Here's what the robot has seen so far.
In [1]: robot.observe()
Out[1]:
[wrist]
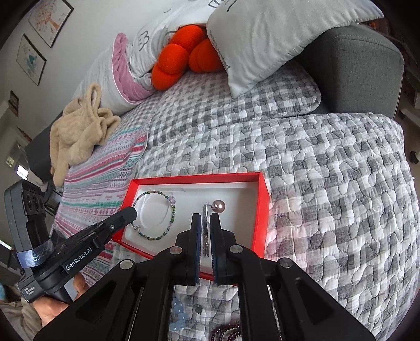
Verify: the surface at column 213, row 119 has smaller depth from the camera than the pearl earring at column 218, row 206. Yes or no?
No
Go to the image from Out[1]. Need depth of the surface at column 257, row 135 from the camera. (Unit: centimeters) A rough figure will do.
23 centimeters
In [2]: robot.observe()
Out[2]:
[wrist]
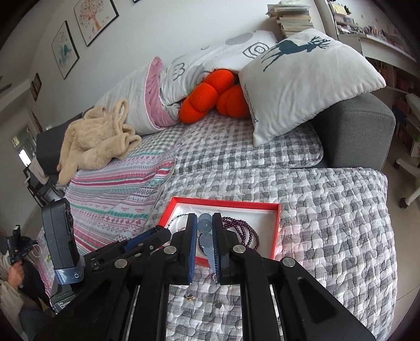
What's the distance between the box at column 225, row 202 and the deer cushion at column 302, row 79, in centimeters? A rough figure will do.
31 centimeters
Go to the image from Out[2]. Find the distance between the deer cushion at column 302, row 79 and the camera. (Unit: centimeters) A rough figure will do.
25 centimeters
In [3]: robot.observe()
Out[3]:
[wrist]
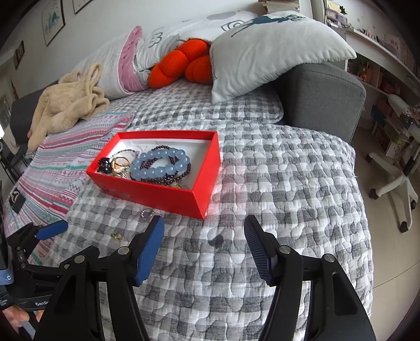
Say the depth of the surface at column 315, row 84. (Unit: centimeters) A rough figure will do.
22 centimeters
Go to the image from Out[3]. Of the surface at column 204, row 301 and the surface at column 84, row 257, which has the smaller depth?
The surface at column 84, row 257
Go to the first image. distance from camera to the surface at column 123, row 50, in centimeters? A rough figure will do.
58 centimeters
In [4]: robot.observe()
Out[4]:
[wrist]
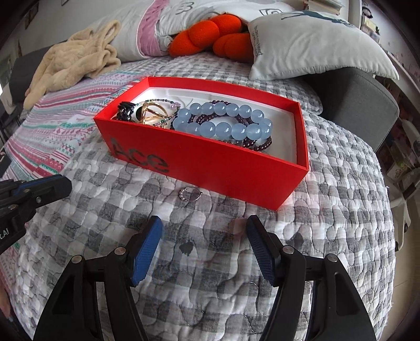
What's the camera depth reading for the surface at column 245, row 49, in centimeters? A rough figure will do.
38 centimeters
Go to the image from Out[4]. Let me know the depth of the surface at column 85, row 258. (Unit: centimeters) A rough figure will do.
9 centimeters
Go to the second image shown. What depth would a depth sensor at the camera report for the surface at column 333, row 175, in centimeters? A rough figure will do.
25 centimeters
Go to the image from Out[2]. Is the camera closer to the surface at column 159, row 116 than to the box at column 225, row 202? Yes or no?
No
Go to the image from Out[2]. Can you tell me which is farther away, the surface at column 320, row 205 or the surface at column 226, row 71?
The surface at column 226, row 71
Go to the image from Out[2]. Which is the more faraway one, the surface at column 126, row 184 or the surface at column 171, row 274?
The surface at column 126, row 184
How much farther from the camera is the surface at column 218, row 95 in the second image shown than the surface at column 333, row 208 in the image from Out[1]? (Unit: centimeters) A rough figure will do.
50 centimeters
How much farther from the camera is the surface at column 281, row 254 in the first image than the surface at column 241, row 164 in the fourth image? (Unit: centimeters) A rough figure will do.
4 centimeters
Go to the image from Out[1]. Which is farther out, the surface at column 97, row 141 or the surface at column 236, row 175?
The surface at column 97, row 141
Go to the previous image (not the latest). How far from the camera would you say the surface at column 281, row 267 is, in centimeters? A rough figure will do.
6 centimeters
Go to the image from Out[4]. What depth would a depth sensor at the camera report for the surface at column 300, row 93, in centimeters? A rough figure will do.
30 centimeters
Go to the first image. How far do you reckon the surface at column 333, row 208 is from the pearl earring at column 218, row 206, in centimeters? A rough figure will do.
12 centimeters
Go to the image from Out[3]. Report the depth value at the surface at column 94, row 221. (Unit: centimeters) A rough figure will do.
20 centimeters
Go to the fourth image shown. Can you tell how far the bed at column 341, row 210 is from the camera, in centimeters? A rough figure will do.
12 centimeters
